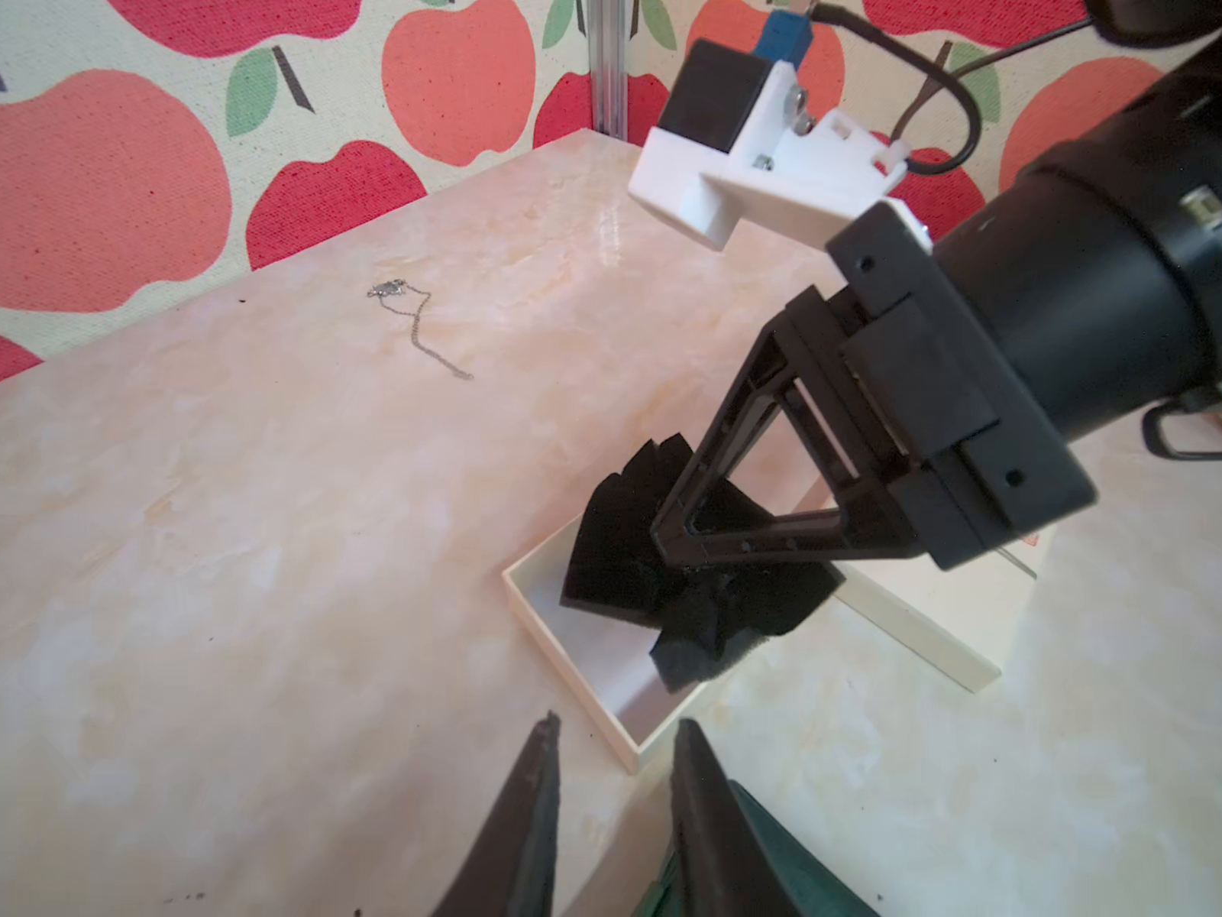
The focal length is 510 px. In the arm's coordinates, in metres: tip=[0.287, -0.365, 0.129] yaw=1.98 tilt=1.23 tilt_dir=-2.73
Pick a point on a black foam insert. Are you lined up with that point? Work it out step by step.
Black foam insert: at (628, 556)
Spot straight below the gripper: (619, 845)
Gap right in the picture ≈ 0.003 m
Gap up in the picture ≈ 0.068 m
Picture right, in the arm's axes = (cos(yaw), sin(yaw)) = (cos(1.98), sin(1.98)) = (-0.398, 0.917)
Picture up, in the arm's axes = (-sin(yaw), cos(yaw)) = (-0.917, -0.398)
Move = gap right × picture right + gap up × picture up = 0.003 × (-0.398, 0.917) + 0.068 × (-0.917, -0.398) = (-0.064, -0.024) m
Goal = tip + move = (0.287, -0.365) + (-0.064, -0.024) = (0.223, -0.389) m
Distance to move = √((-0.064)² + (-0.024)²) = 0.068 m
Lined up (within 0.02 m)? 0.068 ≥ 0.02, so no
